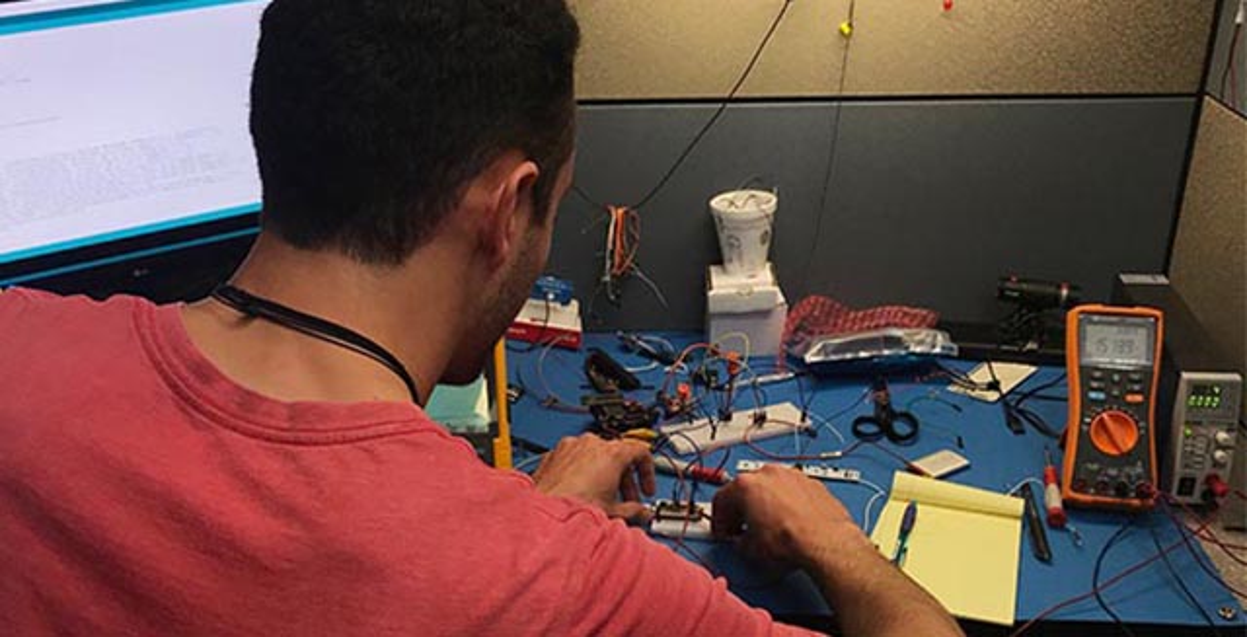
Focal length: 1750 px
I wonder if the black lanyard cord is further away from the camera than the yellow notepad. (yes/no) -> No
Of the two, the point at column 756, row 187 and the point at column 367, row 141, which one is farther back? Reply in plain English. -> It would be the point at column 756, row 187.
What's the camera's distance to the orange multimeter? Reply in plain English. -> About 163 cm.
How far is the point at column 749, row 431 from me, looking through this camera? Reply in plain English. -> About 175 cm.
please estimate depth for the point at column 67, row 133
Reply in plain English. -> 158 cm.
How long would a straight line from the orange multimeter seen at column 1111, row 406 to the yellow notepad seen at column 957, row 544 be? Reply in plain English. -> Somewhere around 20 cm.
